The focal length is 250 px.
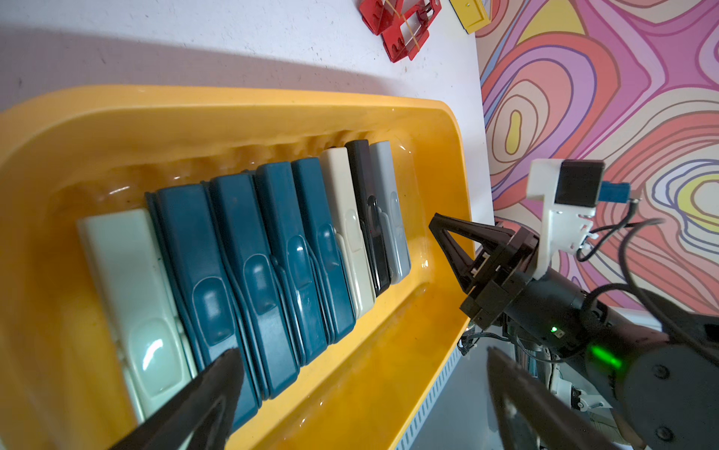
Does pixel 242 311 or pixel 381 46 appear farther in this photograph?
pixel 381 46

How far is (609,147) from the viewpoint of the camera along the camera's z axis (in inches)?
19.68

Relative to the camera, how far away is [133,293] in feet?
0.37

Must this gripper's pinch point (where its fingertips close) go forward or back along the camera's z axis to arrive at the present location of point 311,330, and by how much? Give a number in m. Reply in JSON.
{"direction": "forward", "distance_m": 0.088}

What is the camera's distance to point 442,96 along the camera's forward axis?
1.373 ft

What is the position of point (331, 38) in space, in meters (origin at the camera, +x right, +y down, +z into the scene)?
(-0.028, -0.168, 0.247)

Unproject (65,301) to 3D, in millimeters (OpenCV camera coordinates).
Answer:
(-138, 35, 117)

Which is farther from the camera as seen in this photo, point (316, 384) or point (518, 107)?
point (518, 107)

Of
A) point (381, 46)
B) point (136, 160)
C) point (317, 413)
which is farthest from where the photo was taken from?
point (381, 46)

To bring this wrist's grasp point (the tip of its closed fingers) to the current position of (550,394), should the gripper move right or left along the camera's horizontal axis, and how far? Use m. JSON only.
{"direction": "right", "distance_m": 0.053}

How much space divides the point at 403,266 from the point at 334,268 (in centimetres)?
9.6

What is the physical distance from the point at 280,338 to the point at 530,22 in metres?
0.71

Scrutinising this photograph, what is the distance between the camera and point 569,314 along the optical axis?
8.10 inches

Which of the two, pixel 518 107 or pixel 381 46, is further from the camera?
pixel 518 107

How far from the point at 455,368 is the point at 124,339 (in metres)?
0.47

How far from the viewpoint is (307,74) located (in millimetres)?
225

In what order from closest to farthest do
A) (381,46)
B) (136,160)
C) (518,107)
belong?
(136,160), (381,46), (518,107)

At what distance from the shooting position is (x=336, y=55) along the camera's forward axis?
25.1 centimetres

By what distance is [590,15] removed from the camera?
46.8cm

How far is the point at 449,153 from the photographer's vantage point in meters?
0.30

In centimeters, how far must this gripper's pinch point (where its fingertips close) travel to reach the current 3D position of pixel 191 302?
9.6

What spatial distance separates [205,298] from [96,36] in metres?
0.14

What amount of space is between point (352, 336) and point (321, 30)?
28.3 cm

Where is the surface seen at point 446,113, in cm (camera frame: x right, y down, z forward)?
(9.3, -10.8, 27.1)

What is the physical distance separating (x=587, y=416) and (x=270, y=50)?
40.1 centimetres

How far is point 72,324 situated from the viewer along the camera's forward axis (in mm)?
118

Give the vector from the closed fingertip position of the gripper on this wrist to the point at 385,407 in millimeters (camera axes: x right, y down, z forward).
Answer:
(22, 101, 123)
